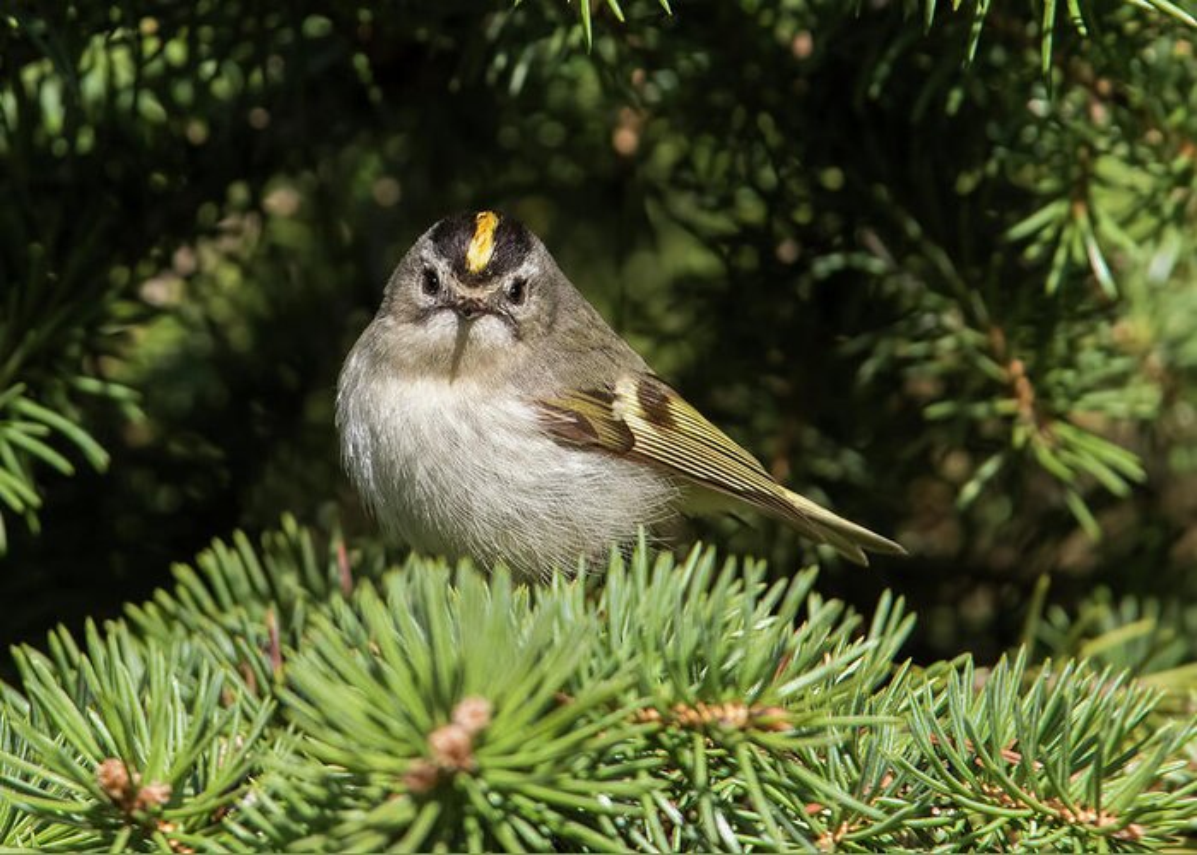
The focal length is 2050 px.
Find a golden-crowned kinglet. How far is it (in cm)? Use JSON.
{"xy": [532, 416], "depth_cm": 27.8}
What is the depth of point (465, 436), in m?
0.271
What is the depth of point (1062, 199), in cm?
25.3
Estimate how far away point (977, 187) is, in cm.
26.3
